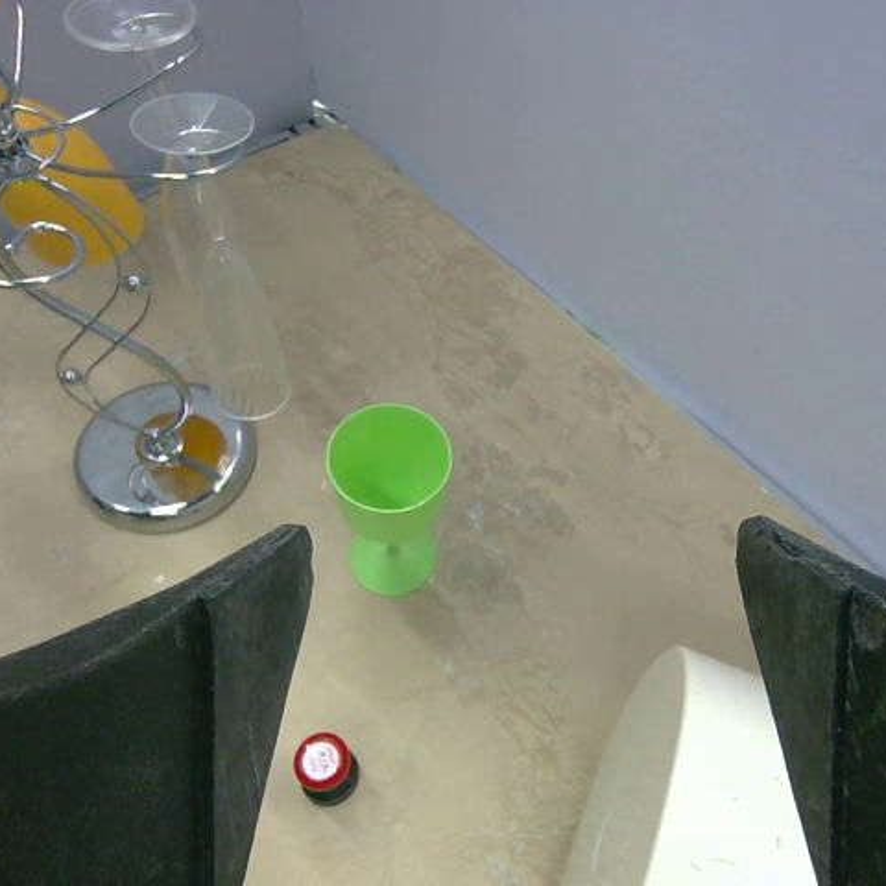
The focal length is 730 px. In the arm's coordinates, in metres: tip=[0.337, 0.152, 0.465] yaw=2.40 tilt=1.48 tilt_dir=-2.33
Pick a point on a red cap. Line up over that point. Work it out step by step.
Red cap: at (322, 761)
Going straight down, the gripper lands at: (432, 812)
Offset right in the picture ≈ -0.075 m
Offset up in the picture ≈ 0.020 m
Picture right, in the arm's axes = (cos(yaw), sin(yaw)) = (cos(2.40), sin(2.40)) = (-0.737, 0.675)
Picture up, in the arm's axes = (-sin(yaw), cos(yaw)) = (-0.675, -0.737)
Move = offset right × picture right + offset up × picture up = -0.075 × (-0.737, 0.675) + 0.020 × (-0.675, -0.737) = (0.042, -0.065) m
New position = tip + move = (0.337, 0.152) + (0.042, -0.065) = (0.379, 0.087) m
Length of the move = √(0.042² + (-0.065)²) = 0.077 m
Lined up before the move (within 0.02 m)? 0.077 ≥ 0.02, so no
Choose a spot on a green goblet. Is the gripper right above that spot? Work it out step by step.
Green goblet: at (388, 451)
Going straight down, the gripper lands at: (432, 812)
Offset right in the picture ≈ -0.051 m
Offset up in the picture ≈ 0.224 m
Picture right, in the arm's axes = (cos(yaw), sin(yaw)) = (cos(2.40), sin(2.40)) = (-0.737, 0.675)
Picture up, in the arm's axes = (-sin(yaw), cos(yaw)) = (-0.675, -0.737)
Move = offset right × picture right + offset up × picture up = -0.051 × (-0.737, 0.675) + 0.224 × (-0.675, -0.737) = (-0.114, -0.200) m
New position = tip + move = (0.337, 0.152) + (-0.114, -0.200) = (0.223, -0.048) m
Length of the move = √((-0.114)² + (-0.200)²) = 0.230 m
Lined up (within 0.02 m)? 0.230 ≥ 0.02, so no
